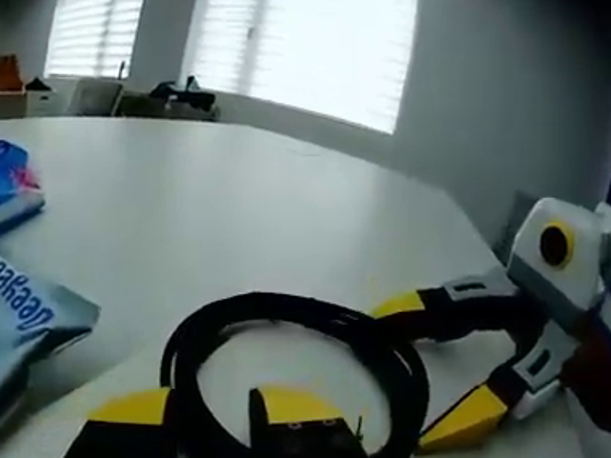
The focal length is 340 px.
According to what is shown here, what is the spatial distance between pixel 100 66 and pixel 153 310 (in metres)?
4.070

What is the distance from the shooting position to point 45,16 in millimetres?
2992

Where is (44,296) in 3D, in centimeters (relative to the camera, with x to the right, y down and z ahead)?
(-11.1, 3.1, 11.3)

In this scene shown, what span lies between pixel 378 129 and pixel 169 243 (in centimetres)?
210.9

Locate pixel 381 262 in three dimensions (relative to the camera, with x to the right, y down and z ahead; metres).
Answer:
(0.084, 0.036, 0.364)

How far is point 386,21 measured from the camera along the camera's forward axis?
1967 mm

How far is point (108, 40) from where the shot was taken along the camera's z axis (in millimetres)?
2931

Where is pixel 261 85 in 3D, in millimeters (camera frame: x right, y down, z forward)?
(-300, -1097, 2434)

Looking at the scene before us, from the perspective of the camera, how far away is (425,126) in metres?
2.015

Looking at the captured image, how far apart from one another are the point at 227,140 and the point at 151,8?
2844 mm

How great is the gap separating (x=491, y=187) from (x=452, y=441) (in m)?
2.118

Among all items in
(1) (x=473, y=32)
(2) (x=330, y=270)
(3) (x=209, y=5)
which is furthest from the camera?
(3) (x=209, y=5)

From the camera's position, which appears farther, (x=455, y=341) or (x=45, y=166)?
(x=45, y=166)

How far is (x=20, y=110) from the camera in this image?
7.496 ft

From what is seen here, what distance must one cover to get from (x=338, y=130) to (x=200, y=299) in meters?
2.185

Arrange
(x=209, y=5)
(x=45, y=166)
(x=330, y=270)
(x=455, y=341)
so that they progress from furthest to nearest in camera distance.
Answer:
(x=209, y=5) > (x=45, y=166) > (x=330, y=270) > (x=455, y=341)

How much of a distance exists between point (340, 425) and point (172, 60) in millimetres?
3269

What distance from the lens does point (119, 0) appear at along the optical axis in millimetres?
2775

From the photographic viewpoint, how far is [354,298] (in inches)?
10.61

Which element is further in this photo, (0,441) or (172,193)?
(172,193)

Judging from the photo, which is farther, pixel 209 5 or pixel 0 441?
pixel 209 5

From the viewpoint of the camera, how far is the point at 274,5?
224.5 cm

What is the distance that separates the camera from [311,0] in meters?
2.129
